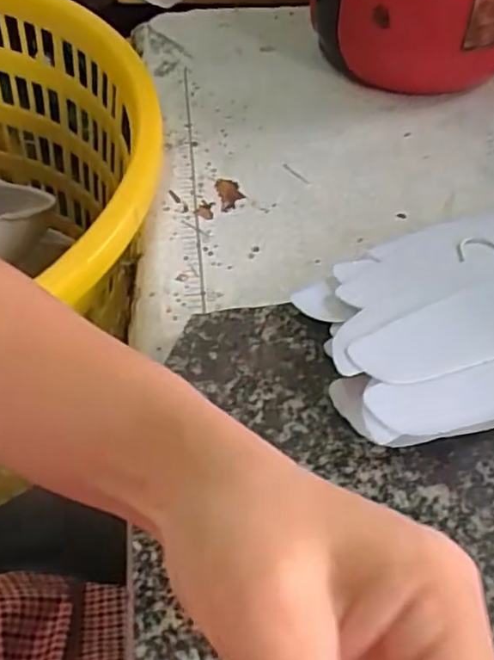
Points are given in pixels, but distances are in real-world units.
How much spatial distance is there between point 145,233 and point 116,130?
150 mm

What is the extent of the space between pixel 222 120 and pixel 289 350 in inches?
9.39

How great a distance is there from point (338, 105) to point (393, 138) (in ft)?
0.195

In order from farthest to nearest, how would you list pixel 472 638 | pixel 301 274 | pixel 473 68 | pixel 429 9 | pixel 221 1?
pixel 221 1 → pixel 473 68 → pixel 429 9 → pixel 301 274 → pixel 472 638

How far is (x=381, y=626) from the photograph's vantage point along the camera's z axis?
0.137 m

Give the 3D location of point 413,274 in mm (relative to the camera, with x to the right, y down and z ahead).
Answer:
(95, -32, 364)

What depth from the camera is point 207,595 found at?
0.467 ft

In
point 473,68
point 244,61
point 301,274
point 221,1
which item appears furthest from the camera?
point 221,1

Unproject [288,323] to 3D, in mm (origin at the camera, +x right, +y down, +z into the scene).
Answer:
(24, -4, 369)

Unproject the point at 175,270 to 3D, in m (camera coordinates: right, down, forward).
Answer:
(-0.045, -0.039, 0.419)

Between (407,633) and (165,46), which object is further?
(165,46)

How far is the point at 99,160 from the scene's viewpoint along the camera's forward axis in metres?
0.630

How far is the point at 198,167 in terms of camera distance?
0.478 m

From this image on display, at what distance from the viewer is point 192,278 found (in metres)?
0.415

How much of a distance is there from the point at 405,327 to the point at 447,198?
0.165m

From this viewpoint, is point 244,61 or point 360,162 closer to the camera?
point 360,162

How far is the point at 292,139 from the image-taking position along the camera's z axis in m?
0.497

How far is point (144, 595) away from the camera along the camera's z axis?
28.7 centimetres

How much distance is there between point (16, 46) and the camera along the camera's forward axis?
2.039 feet

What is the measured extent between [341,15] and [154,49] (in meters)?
0.182

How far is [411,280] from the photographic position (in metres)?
0.360

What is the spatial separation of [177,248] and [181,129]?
0.127 m

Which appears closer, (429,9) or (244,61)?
(429,9)
